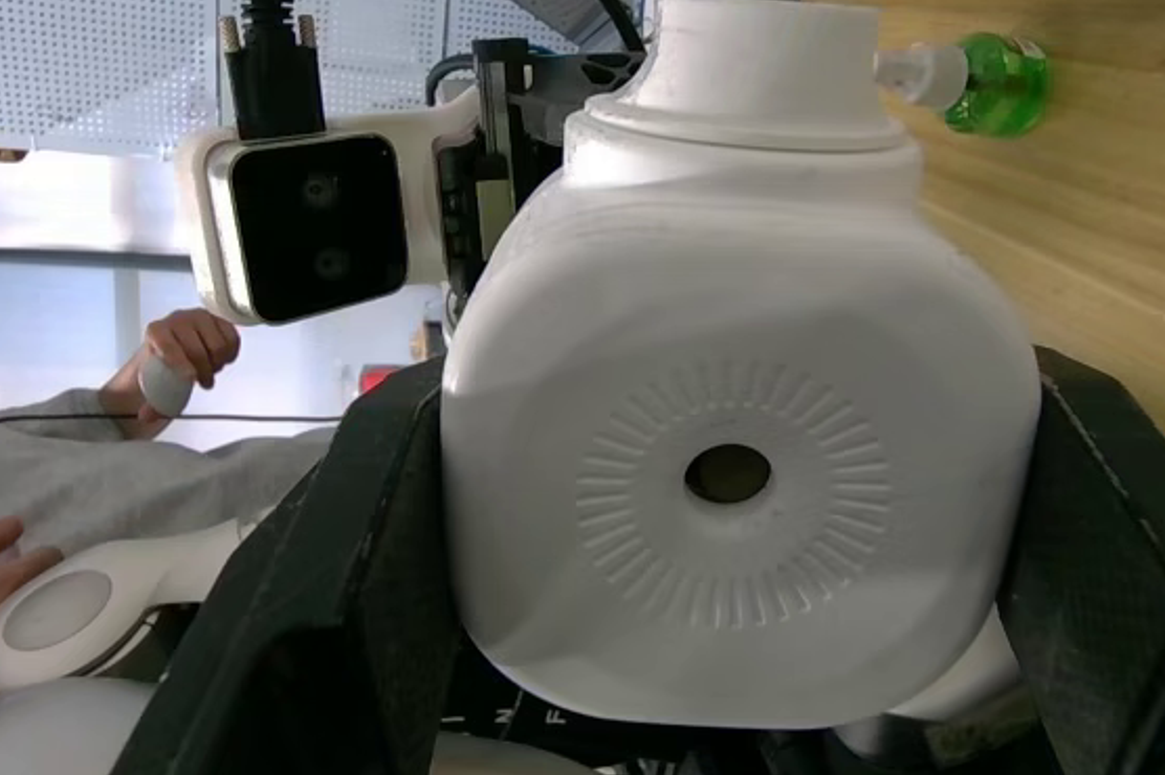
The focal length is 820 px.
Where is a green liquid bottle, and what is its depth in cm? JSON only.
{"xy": [985, 82], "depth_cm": 34.2}
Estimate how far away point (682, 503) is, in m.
0.079
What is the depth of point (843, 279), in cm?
7.0
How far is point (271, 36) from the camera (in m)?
0.190
